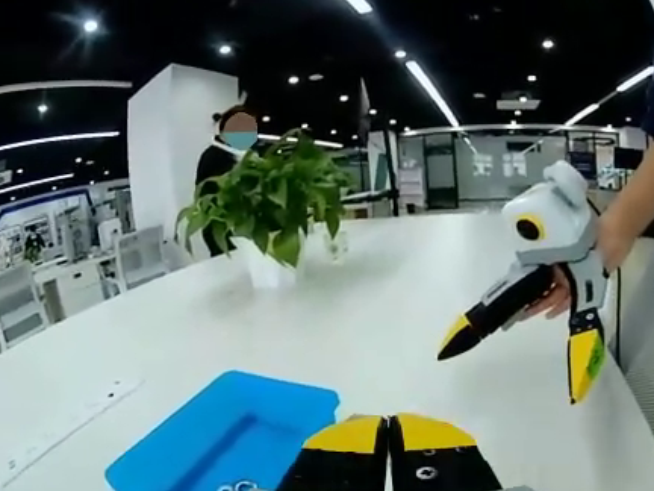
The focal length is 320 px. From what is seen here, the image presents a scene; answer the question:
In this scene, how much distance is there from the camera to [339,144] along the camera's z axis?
587.9 centimetres

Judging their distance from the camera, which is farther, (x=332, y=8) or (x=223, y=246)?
(x=332, y=8)

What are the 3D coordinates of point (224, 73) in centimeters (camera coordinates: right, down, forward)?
(-135.5, -212.7, 344.7)

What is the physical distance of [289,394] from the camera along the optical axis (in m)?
0.247

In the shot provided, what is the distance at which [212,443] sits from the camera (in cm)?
23.5

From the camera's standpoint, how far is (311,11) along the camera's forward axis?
2.671 metres

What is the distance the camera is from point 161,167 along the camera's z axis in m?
2.944

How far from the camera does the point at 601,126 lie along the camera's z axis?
4222mm

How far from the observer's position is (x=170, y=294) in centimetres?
79.2

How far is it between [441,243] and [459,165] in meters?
4.956

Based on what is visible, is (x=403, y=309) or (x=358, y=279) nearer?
(x=403, y=309)

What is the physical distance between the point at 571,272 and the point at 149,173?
12.077 ft

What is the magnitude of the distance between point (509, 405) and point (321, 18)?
367.3 cm

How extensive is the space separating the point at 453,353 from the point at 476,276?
37.9 cm

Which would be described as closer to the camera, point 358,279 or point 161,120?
point 358,279

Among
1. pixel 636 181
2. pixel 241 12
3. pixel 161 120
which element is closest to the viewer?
pixel 636 181

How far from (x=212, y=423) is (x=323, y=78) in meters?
4.743

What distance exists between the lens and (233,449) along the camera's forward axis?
0.233m

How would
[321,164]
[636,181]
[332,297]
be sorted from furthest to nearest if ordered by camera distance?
[321,164]
[332,297]
[636,181]

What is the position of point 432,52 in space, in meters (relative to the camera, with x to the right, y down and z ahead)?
(1.279, -2.652, 3.592)

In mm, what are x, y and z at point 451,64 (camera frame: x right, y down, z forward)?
(1676, -2695, 3876)

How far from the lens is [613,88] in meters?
3.353

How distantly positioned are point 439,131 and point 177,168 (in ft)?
15.020
